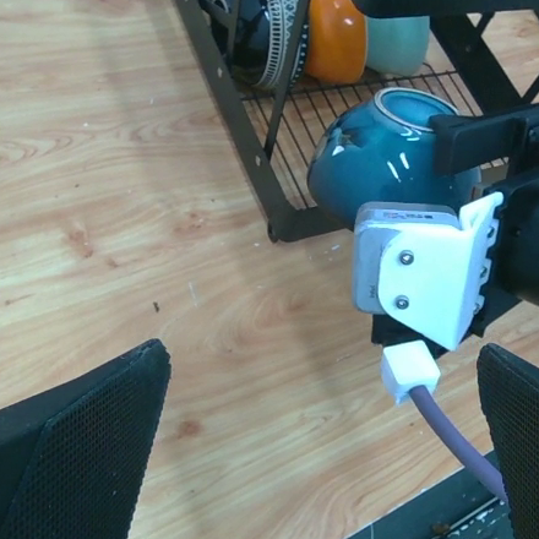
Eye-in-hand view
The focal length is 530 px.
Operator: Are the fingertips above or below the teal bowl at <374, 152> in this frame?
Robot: Below
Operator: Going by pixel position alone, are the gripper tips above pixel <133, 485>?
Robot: Yes
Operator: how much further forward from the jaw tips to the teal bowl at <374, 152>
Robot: 0.186 metres
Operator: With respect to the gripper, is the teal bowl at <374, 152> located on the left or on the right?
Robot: Right
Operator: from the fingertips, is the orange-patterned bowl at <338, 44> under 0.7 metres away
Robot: Yes
